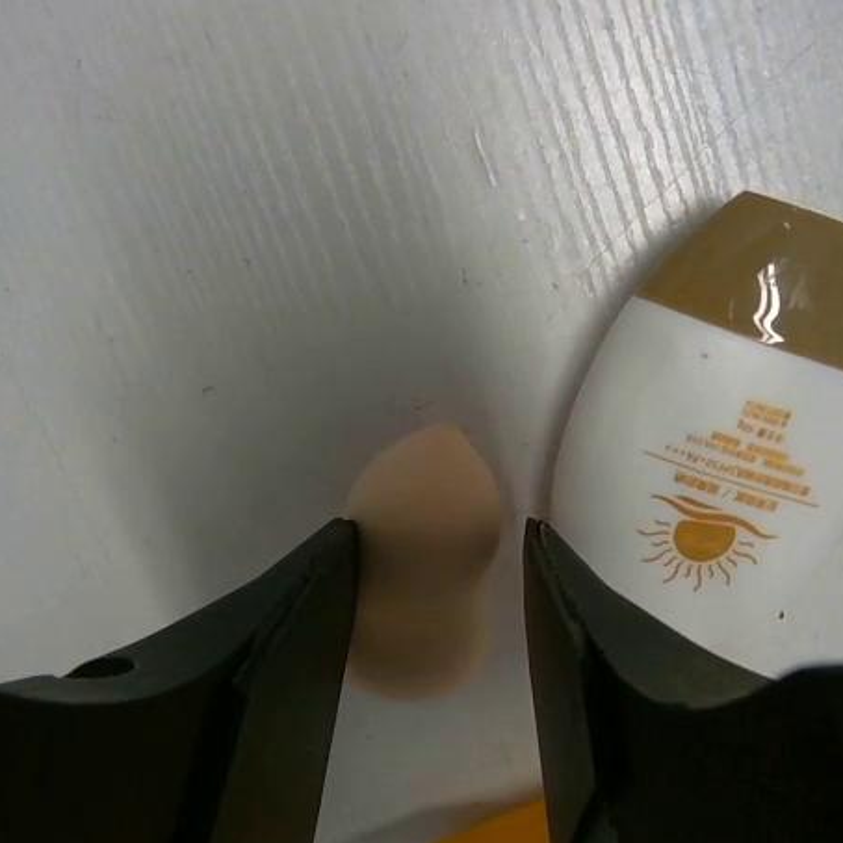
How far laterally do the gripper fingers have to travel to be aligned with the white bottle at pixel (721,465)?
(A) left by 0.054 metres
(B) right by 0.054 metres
B
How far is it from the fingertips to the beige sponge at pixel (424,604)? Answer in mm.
20 millimetres
